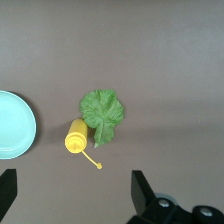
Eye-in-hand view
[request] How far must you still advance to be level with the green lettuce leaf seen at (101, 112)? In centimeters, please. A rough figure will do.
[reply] 38
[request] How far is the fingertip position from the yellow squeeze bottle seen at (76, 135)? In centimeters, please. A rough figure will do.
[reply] 26
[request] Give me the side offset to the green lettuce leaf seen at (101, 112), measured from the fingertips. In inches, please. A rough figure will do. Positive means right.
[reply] +2
